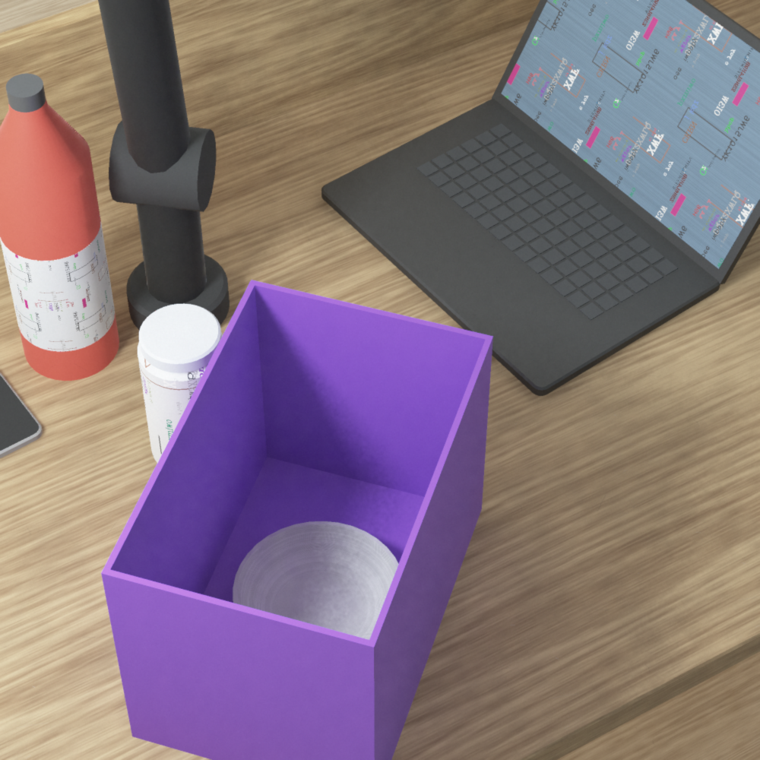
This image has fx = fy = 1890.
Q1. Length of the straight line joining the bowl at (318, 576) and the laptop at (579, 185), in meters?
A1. 0.53 meters.

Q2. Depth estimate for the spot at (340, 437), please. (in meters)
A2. 1.61 meters.

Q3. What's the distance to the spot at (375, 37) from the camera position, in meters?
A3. 1.97 meters.

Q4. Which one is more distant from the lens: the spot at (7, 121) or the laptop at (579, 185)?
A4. The laptop at (579, 185).

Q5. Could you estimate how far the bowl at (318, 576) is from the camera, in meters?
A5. 1.58 meters.

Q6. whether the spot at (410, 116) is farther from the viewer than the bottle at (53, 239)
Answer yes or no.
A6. Yes.

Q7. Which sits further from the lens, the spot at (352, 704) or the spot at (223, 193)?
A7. The spot at (223, 193).

